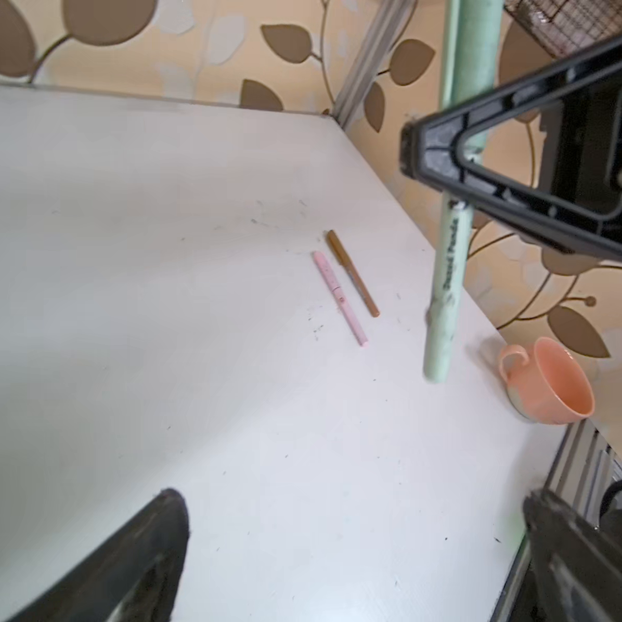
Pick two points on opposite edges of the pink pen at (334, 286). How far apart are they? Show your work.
Real span ≈ 14.0 cm
Edges: (316, 251), (365, 344)
Span in the image = √((365 - 316)² + (344 - 251)²) = 105 px
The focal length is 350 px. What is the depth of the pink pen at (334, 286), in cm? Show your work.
Distance from the camera = focal length × real span / span in the image = 350 × 14.0 / 105 = 46.7 cm
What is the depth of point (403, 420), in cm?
41.1
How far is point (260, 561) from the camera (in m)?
0.269
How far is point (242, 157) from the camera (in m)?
0.512
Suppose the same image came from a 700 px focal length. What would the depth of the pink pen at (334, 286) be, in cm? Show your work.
Distance from the camera = focal length × real span / span in the image = 700 × 14.0 / 105 = 93.3 cm
